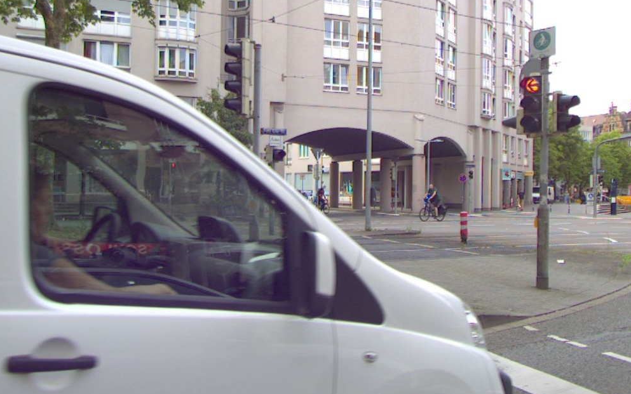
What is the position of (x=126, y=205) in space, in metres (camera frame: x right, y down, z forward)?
(-1.06, 0.04, 3.41)

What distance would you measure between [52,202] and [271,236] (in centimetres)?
71

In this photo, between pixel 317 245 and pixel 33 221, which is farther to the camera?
pixel 317 245

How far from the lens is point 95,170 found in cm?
321

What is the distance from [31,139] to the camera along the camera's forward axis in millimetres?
1563

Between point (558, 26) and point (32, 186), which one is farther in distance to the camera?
point (558, 26)

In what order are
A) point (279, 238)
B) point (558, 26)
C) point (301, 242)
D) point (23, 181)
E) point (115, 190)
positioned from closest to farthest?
point (23, 181) < point (301, 242) < point (279, 238) < point (115, 190) < point (558, 26)

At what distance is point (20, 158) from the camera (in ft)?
5.12

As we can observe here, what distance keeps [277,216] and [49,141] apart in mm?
766

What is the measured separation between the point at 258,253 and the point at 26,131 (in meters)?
1.12

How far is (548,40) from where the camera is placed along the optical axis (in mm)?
9518

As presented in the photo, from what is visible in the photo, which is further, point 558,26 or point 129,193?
point 558,26

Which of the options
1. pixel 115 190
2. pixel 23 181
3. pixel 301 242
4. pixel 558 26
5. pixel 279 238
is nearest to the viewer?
pixel 23 181

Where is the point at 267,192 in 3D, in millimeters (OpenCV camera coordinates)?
(-164, -14, 2050)

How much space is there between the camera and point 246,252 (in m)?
2.57

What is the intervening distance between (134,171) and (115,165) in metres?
0.13

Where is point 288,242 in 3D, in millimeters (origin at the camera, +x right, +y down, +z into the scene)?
(-92, 135, 1959)

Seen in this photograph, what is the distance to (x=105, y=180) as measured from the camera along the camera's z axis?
323 centimetres

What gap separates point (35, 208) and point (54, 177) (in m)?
0.10

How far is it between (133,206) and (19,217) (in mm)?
1892

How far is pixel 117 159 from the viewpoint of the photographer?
3174 mm

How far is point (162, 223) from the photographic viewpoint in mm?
3459

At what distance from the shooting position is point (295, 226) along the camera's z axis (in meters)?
2.03
